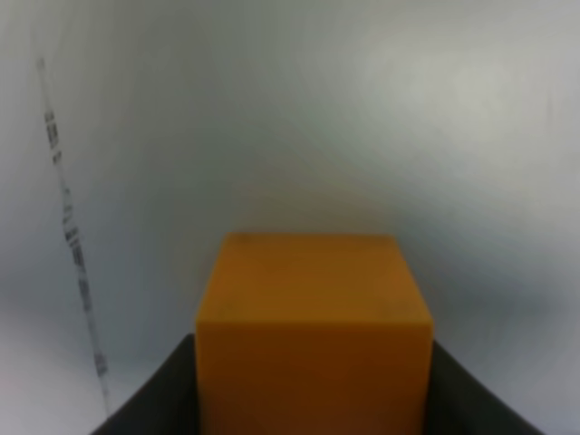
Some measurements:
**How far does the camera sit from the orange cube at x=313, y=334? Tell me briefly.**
The range from the camera to the orange cube at x=313, y=334 is 9.5 centimetres.

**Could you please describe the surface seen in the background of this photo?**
It is a smooth, greyish surface with soft, blurry reflections and a dark, broken line on the left.

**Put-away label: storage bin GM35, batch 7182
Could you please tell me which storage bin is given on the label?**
Bin GM35

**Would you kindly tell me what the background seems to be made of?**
It seems to be made of smooth metal, judging by its dull sheen.

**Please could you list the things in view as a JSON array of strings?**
["orange block", "dark gripper jaws", "grey surface", "dark broken line"]

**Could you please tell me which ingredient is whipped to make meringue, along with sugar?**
Egg whites

